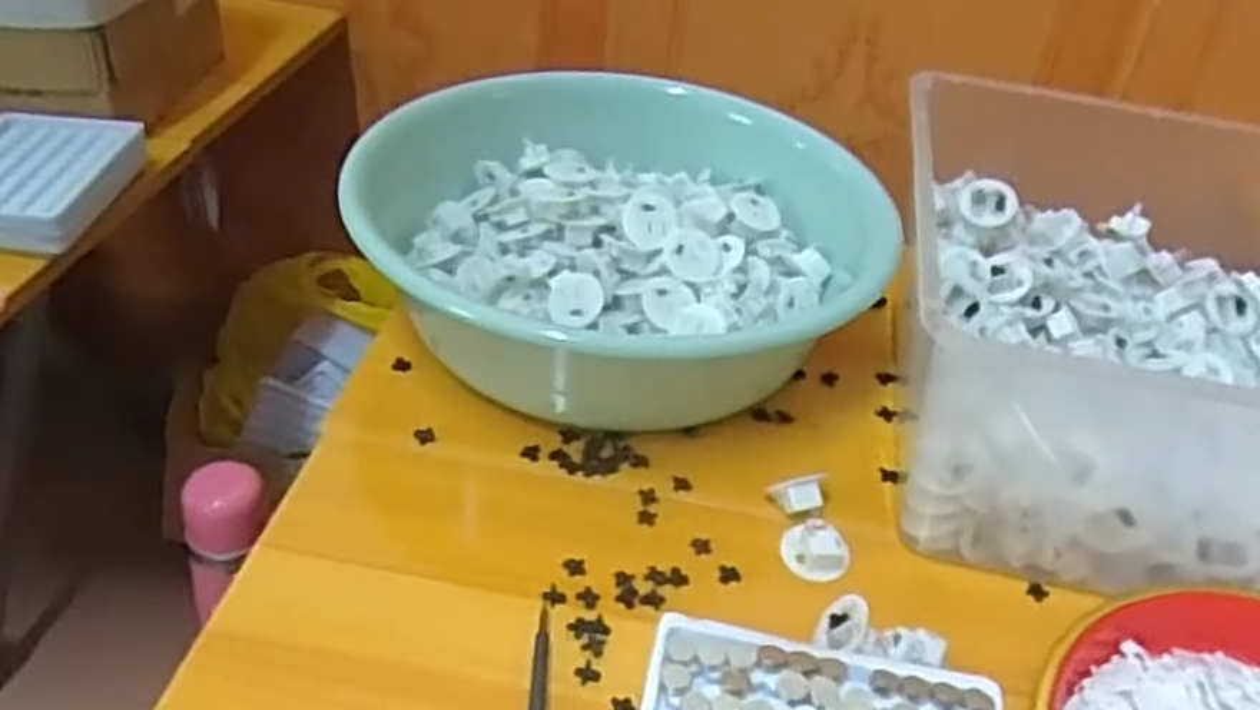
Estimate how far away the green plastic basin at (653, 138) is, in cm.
65.3
